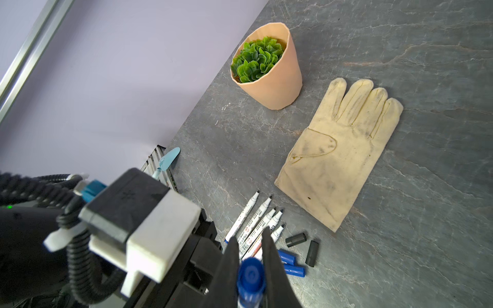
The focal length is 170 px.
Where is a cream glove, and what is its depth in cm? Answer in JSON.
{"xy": [336, 151], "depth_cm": 31.0}
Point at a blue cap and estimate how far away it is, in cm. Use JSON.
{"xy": [250, 282], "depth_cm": 6.7}
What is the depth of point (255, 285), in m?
0.067
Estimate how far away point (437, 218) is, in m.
0.220
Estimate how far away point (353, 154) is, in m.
0.292
